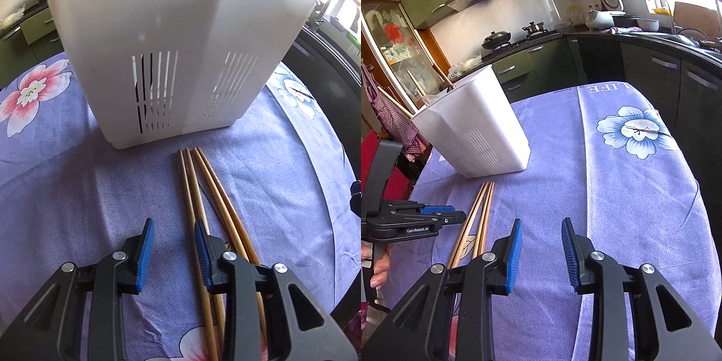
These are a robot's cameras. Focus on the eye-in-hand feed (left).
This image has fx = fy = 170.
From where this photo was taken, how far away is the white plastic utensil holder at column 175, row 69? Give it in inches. Somewhere near 3.1 in.
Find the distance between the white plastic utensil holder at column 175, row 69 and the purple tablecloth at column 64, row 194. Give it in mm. Close to 137 mm.
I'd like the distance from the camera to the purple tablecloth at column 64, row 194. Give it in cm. Maybe 13.1 cm.
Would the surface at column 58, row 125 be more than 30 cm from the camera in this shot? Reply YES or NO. NO
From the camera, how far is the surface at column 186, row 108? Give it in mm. About 119 mm from the camera.
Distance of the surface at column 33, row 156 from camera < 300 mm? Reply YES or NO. YES
